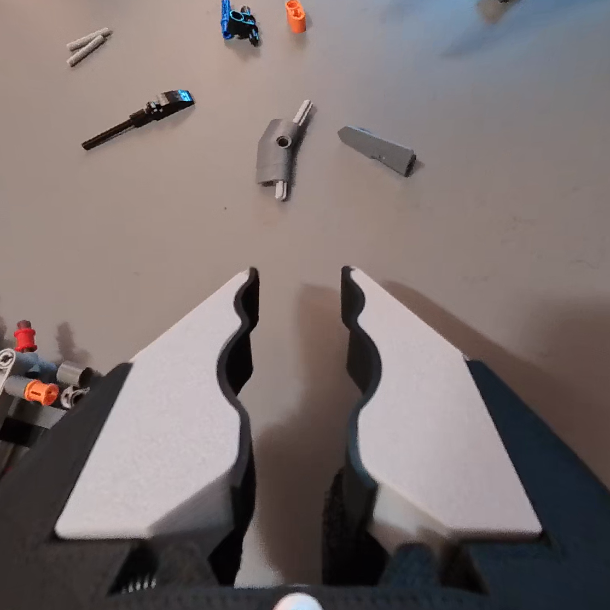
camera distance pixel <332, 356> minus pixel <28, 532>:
0.11 m
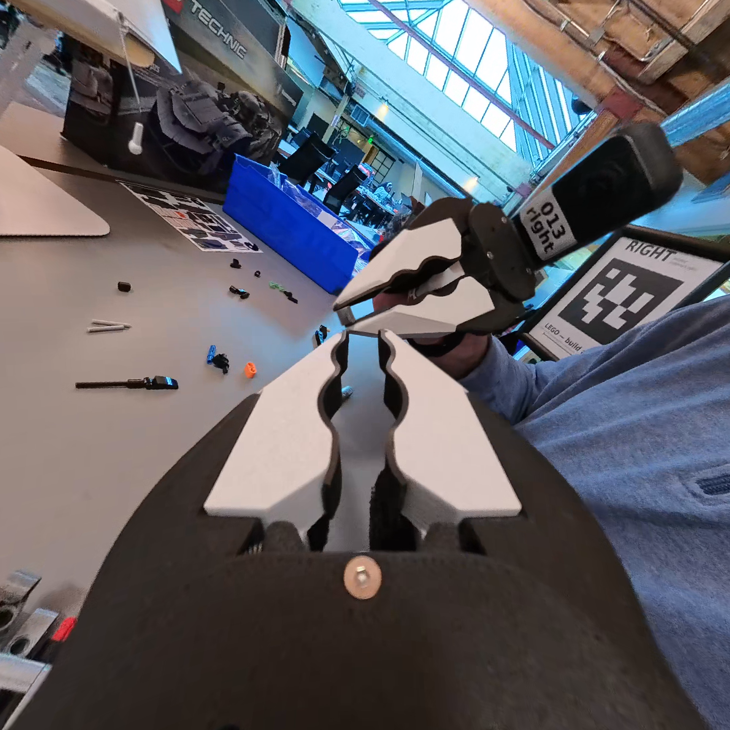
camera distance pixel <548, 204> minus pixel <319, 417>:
0.11 m
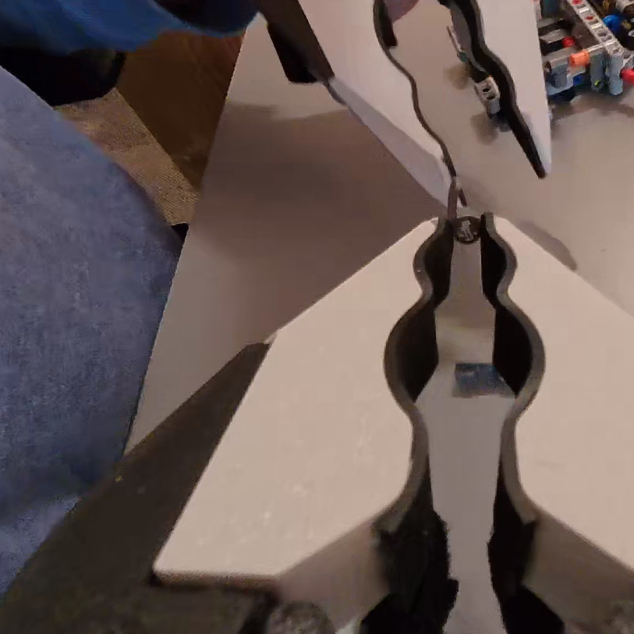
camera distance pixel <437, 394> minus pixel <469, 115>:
-0.08 m
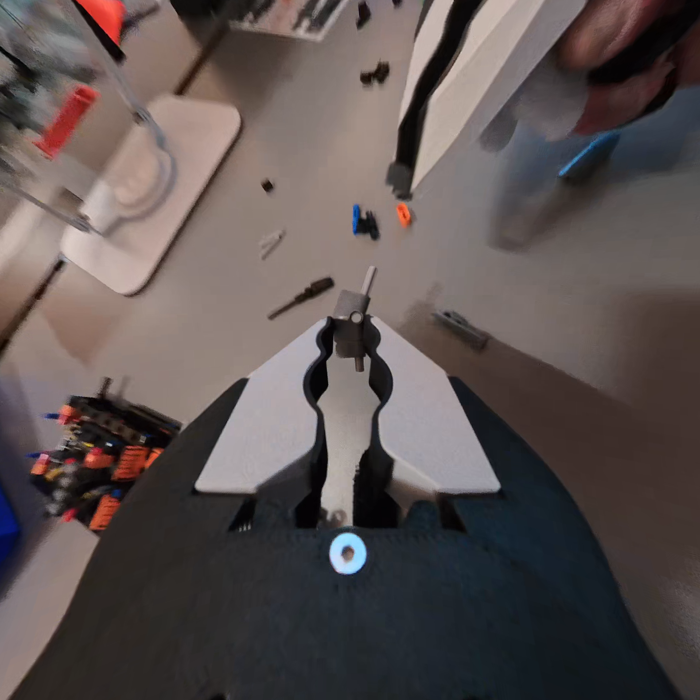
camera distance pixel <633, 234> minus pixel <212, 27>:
-0.19 m
